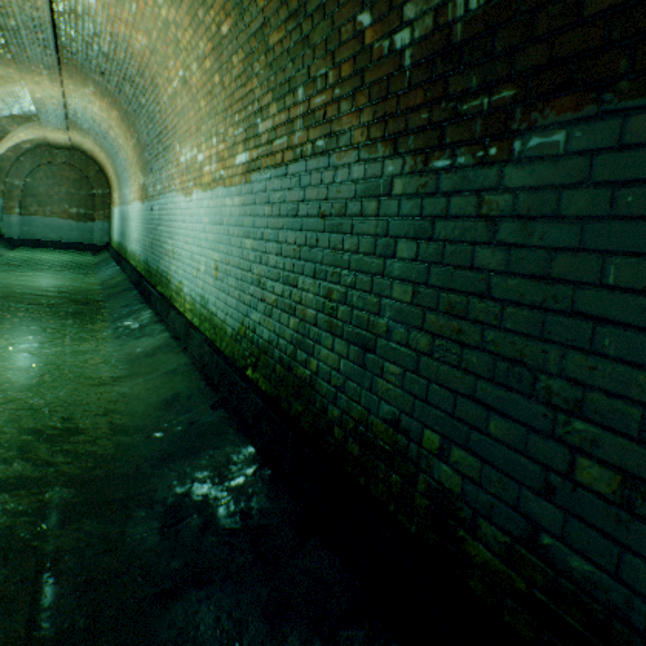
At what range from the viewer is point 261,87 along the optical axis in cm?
365

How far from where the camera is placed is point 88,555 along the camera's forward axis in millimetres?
2536

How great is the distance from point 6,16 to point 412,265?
795 centimetres

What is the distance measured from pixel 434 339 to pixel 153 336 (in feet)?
16.5

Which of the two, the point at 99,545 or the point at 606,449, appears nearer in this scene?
the point at 606,449

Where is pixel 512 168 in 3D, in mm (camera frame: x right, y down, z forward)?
(615, -515, 1680)

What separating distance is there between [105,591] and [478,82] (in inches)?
106

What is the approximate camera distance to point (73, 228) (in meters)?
21.6

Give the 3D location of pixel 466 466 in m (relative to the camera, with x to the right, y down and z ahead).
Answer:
(0.50, 0.50, 1.90)

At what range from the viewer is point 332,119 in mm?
2728

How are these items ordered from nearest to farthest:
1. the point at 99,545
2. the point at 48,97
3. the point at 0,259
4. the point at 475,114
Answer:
the point at 475,114 → the point at 99,545 → the point at 48,97 → the point at 0,259

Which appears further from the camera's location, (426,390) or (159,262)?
(159,262)

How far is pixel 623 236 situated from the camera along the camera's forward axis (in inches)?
54.5

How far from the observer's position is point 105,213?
21768mm

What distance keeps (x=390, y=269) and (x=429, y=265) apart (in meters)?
0.26

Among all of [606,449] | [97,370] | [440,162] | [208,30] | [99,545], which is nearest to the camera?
[606,449]

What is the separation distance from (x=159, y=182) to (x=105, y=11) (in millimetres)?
2963

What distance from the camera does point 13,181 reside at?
776 inches

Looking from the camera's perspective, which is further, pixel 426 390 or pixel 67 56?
pixel 67 56

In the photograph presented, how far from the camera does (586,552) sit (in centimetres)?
151

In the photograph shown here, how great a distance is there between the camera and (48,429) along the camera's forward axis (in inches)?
163

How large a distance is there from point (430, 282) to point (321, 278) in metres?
0.96

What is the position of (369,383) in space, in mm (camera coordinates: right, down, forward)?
(209, 278, 2455)
